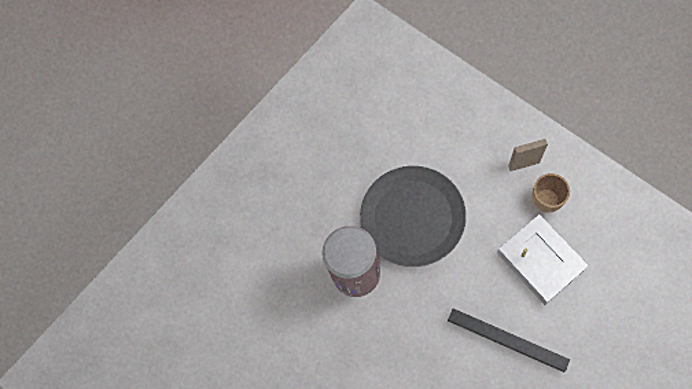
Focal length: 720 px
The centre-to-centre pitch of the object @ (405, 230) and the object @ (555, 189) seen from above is 19.0 centimeters.
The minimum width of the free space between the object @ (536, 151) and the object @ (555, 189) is 3.1 centimeters.
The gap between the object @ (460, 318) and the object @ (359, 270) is 10.6 centimeters.
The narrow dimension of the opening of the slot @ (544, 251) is 2.1 centimeters.
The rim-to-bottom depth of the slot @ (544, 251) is 0.6 centimeters.
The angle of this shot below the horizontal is 70°.
